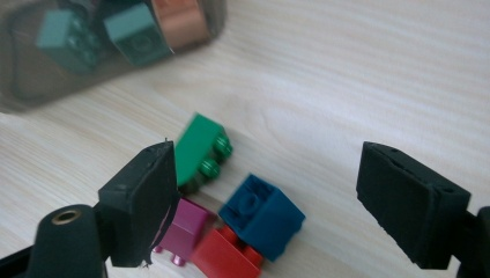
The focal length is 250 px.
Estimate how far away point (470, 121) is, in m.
0.17
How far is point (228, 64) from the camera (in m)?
0.20
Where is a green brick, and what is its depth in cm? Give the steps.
Position in the image: (132, 27)
Edge pixels: (118, 46), (157, 27)
Apparent size = sqrt((157 - 118)^2 + (46 - 27)^2) = 43 px
Actual size: about 3.0 cm
Distance from the camera = focal length * actual size / apparent size = 250 * 3.0 / 43 = 17.4 cm
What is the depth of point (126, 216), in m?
0.06
